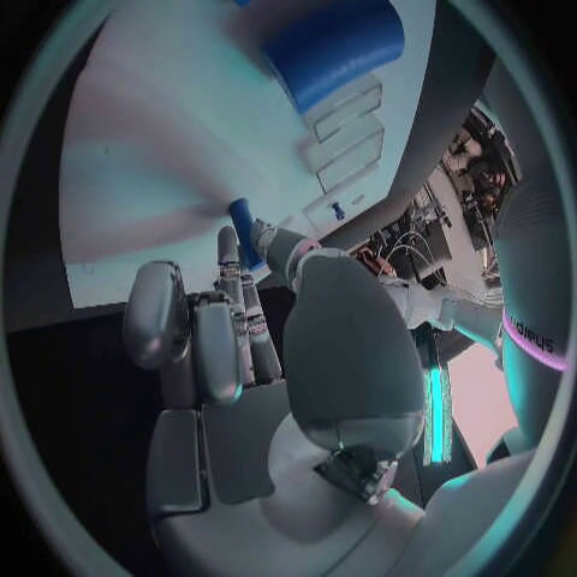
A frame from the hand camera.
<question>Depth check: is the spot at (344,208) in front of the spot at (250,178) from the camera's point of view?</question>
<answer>No</answer>
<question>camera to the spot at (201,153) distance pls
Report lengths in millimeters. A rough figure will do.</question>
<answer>From where the picture was taken, the spot at (201,153) is about 80 millimetres away.</answer>
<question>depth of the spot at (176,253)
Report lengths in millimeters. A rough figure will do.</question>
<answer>The scene depth at the spot at (176,253) is 146 millimetres.</answer>
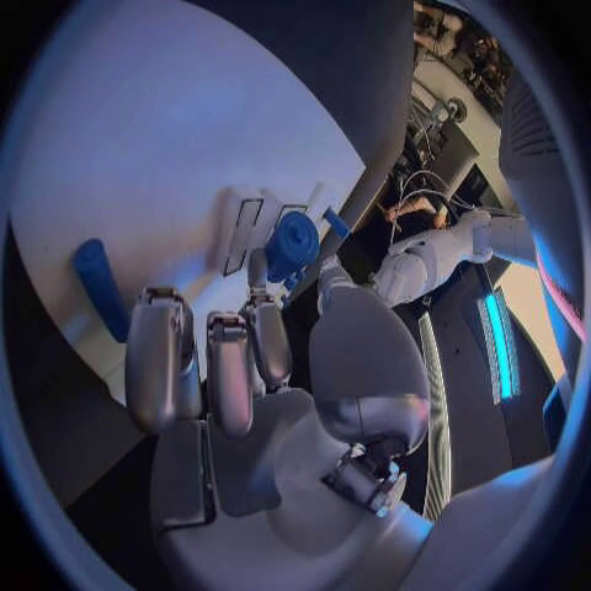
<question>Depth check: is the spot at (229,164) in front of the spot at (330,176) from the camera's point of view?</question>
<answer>Yes</answer>
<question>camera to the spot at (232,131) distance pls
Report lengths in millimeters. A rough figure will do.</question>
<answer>From where the picture was taken, the spot at (232,131) is about 66 millimetres away.</answer>
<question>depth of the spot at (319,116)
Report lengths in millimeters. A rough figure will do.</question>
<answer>The scene depth at the spot at (319,116) is 100 millimetres.</answer>
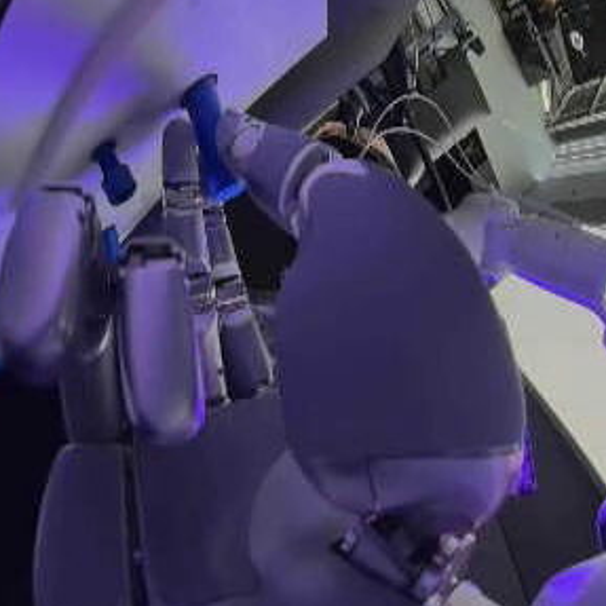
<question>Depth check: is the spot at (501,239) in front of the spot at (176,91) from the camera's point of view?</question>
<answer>No</answer>
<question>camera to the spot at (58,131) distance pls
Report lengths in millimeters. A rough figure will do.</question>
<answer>From where the picture was taken, the spot at (58,131) is about 66 millimetres away.</answer>
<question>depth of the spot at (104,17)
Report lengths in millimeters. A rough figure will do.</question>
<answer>The scene depth at the spot at (104,17) is 47 millimetres.</answer>
